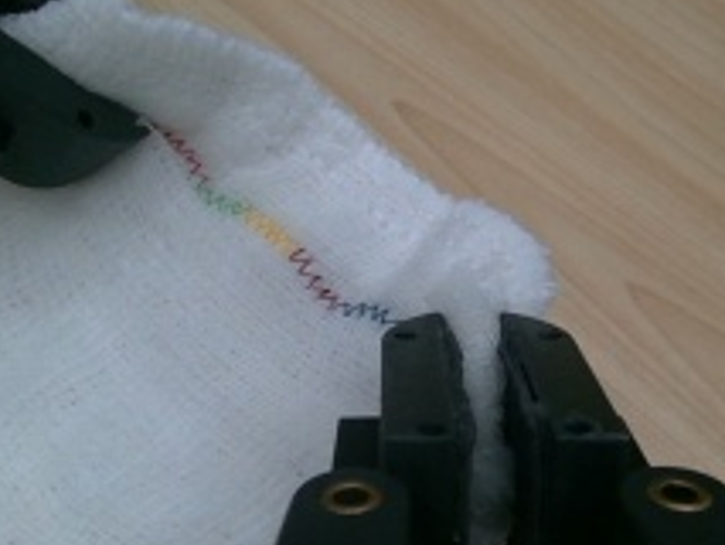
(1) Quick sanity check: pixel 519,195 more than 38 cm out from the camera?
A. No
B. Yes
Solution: A.
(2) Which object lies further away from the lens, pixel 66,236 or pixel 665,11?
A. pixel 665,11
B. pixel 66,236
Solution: A.
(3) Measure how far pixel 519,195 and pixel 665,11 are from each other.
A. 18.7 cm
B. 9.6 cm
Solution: B.
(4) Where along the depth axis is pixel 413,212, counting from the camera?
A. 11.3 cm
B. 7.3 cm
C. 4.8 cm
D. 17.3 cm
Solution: A.
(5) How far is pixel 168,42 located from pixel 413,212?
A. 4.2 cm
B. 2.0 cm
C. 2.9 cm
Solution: A.
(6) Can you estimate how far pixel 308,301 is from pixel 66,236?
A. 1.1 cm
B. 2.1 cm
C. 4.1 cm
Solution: C.
